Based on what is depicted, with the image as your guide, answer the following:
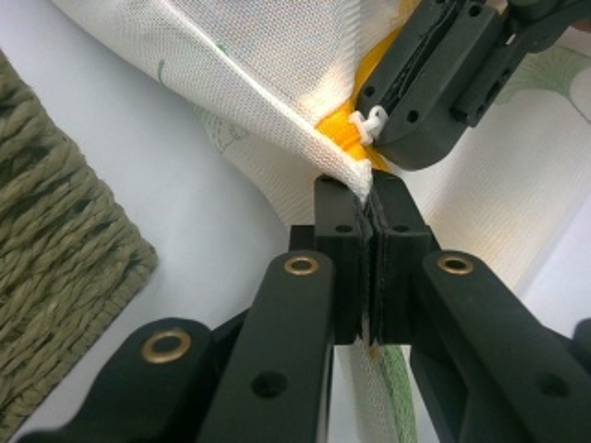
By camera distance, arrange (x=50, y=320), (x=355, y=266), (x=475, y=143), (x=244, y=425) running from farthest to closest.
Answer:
(x=475, y=143) > (x=50, y=320) > (x=355, y=266) > (x=244, y=425)

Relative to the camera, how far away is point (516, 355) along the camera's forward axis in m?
0.05

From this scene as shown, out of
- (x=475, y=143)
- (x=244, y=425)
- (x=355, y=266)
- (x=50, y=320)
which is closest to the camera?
(x=244, y=425)

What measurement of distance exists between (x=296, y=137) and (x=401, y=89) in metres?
0.03

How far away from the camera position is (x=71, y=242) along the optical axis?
0.332 ft

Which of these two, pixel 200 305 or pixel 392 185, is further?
pixel 200 305

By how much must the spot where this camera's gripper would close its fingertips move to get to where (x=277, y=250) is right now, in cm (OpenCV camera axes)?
(-2.0, 1.5, 3.5)

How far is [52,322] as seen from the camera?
0.11 meters

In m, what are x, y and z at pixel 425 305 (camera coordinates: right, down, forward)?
(0.021, 0.014, 0.064)

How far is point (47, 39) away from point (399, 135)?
196mm

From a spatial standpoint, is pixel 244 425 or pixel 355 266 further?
pixel 355 266

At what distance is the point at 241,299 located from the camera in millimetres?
134

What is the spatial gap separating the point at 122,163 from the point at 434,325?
0.466ft

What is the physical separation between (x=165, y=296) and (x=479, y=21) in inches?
4.72

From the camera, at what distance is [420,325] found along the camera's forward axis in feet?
0.23

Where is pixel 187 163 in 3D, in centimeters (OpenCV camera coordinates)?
(-4.2, -2.3, 16.4)

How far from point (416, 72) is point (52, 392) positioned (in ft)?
0.43

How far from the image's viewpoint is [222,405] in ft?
0.14

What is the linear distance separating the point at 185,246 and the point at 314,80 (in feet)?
0.26

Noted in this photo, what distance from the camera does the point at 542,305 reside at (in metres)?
0.13

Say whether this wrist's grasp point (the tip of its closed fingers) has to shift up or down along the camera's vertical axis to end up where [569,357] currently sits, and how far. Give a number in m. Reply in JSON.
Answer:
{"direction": "down", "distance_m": 0.021}

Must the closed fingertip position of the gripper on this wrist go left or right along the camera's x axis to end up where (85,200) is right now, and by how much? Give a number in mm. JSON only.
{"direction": "left", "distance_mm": 63}

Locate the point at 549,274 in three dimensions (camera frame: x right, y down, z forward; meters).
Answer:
(0.091, 0.019, 0.136)

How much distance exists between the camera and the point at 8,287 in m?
0.09

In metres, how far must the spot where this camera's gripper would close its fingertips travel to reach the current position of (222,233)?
0.06

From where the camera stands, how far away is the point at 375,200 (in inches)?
3.36

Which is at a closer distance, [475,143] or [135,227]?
[135,227]
